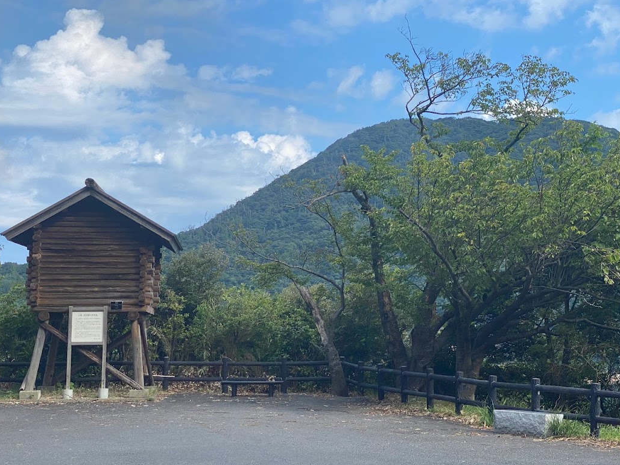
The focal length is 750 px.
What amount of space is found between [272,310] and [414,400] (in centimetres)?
715

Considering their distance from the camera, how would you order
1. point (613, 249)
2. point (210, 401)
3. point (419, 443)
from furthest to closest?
point (210, 401) > point (613, 249) > point (419, 443)

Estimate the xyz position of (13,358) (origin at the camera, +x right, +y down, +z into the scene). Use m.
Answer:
(-9.34, 3.97, 23.94)

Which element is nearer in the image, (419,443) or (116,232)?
(419,443)

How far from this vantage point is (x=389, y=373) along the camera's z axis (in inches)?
892

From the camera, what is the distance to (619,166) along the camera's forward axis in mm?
17329

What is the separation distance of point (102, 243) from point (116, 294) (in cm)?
144

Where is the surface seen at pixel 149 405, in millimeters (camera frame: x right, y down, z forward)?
(-4036, 4348, 19032)

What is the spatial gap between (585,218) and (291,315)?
40.3 ft

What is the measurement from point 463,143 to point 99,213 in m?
10.5

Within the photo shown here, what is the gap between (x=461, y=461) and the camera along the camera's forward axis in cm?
1045

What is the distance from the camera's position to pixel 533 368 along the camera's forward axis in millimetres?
22053

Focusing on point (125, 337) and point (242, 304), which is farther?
point (242, 304)

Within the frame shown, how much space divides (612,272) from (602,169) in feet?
7.83

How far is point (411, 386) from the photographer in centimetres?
2184

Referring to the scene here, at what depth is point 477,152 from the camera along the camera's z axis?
19.2m

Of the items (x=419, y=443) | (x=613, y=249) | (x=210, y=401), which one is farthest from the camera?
(x=210, y=401)

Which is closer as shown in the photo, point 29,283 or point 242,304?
point 29,283

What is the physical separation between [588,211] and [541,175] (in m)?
2.98

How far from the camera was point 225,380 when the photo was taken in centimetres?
2277

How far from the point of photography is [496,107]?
23.5m

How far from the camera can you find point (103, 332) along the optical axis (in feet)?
66.3

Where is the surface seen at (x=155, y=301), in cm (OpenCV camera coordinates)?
(-464, 207, 2279)
